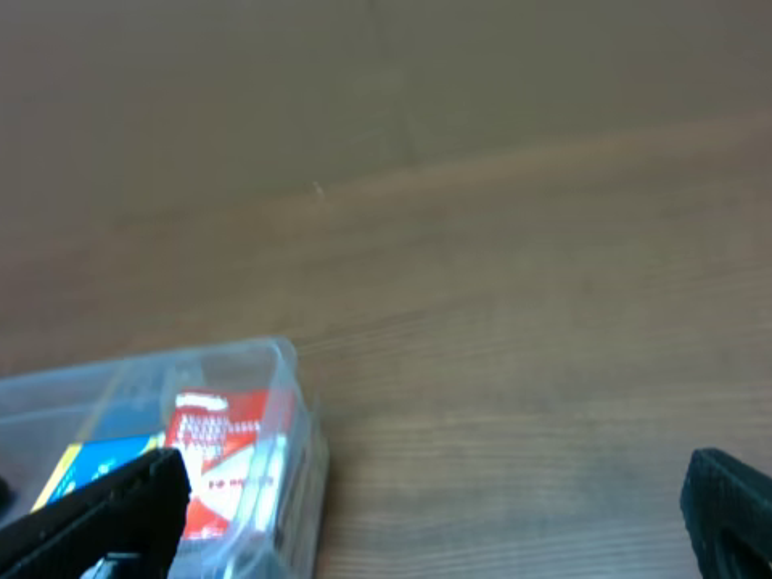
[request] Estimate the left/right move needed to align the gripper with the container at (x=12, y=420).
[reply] 29.1 centimetres left
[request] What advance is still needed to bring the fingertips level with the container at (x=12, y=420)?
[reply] approx. 21.5 centimetres
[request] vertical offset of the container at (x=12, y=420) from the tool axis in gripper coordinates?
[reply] 16.3 centimetres down
